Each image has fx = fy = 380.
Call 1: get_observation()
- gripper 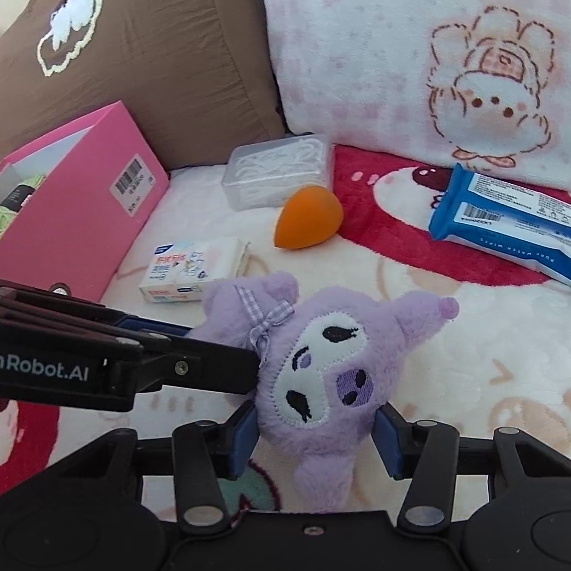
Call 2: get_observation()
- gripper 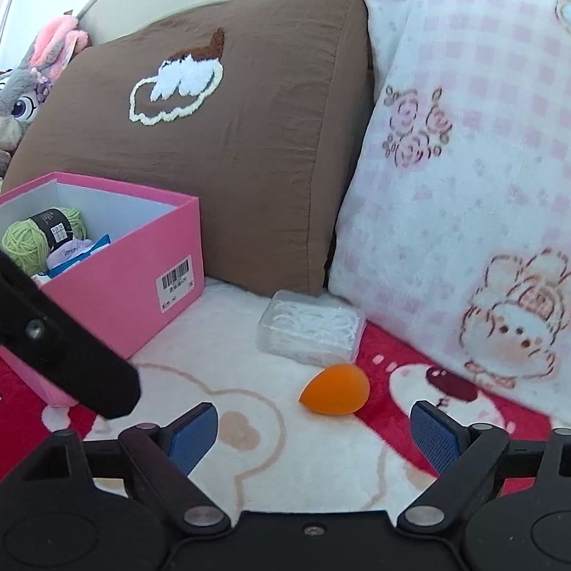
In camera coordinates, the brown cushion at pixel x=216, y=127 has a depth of 32.4 cm.
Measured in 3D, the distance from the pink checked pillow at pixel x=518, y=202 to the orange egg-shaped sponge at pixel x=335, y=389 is 20.7 cm.
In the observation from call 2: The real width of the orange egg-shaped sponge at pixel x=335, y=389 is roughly 4.8 cm.
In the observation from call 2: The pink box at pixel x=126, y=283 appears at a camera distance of 27.5 cm.
